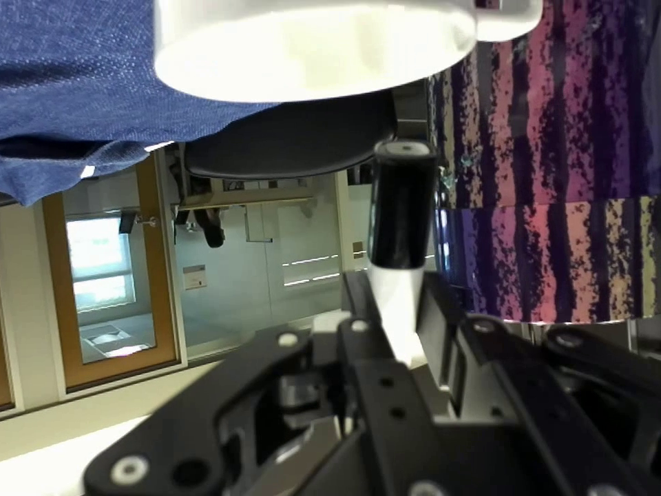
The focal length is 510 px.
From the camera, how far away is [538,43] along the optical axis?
23.1cm

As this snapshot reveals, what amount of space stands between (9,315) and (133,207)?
1.330 meters

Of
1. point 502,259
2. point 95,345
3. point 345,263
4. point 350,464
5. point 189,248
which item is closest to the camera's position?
point 350,464

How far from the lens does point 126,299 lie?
4358 millimetres

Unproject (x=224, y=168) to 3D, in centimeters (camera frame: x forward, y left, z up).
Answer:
(103.6, 22.0, 16.5)

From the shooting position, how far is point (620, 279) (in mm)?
236

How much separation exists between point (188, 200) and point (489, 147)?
14.588 feet

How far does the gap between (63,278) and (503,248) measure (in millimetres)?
4238

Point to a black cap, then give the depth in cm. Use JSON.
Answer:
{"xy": [403, 207], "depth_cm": 15.7}

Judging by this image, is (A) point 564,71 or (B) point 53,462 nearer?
(A) point 564,71

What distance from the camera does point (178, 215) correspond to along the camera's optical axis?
15.443ft

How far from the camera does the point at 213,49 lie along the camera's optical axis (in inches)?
5.08

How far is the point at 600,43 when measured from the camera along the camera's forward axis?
0.226 meters

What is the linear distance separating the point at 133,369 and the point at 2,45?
4.394 meters

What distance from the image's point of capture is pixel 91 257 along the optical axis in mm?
4197

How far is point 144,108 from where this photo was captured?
597mm

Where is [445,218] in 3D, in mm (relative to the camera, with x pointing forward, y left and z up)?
(277, -62, 16)

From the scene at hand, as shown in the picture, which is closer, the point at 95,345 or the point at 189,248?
the point at 95,345
